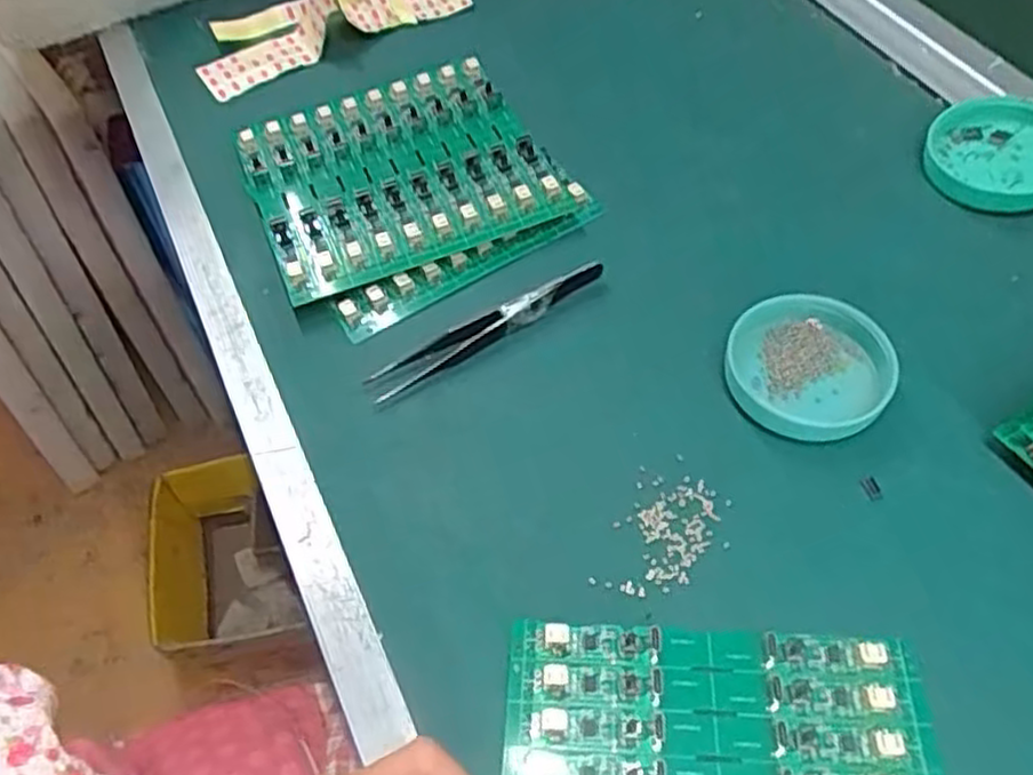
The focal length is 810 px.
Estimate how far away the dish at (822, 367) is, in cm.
33.5
